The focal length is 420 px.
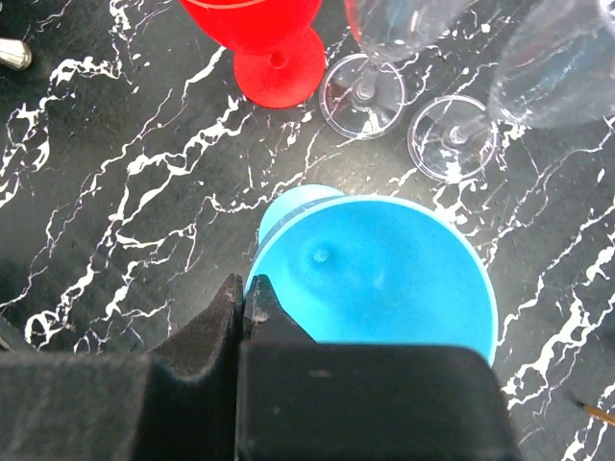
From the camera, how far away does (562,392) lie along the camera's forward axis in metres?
0.338

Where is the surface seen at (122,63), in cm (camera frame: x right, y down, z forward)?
(-15.8, -14.2, 34.2)

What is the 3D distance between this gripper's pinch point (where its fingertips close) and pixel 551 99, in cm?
13.9

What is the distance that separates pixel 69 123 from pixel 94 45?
7.0 centimetres

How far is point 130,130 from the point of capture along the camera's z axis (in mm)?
342

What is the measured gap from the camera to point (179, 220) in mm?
342

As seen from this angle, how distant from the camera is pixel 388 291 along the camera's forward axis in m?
0.181

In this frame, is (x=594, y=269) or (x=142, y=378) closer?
(x=142, y=378)

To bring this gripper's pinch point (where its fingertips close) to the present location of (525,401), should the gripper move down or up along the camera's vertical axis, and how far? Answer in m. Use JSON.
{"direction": "down", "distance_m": 0.115}

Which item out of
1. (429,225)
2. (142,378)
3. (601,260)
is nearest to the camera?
(142,378)

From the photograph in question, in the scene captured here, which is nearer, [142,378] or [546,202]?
[142,378]

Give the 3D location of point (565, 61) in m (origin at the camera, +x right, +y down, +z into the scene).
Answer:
(0.086, -0.057, 0.148)

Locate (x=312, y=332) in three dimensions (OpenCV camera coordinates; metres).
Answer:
(0.002, 0.046, 0.190)

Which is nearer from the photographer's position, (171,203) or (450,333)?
(450,333)

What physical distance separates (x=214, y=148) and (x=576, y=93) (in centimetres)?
25.2

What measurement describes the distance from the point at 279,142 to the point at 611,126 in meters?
0.254

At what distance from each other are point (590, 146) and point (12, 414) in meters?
0.397

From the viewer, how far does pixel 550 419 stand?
0.338 m

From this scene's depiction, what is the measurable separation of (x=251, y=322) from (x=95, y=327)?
307mm

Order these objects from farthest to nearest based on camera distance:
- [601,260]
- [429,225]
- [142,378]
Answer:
[601,260], [429,225], [142,378]

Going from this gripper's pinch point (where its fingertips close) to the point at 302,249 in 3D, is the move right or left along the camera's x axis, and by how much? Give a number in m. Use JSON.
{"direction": "right", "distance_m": 0.019}

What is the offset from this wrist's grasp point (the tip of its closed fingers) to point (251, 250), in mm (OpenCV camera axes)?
(-25, -3, 194)

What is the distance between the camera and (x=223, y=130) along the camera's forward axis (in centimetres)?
34.1

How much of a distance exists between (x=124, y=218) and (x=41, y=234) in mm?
78

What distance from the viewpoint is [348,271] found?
0.194m

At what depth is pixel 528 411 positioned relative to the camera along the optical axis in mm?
338

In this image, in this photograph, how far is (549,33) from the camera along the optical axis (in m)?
0.146
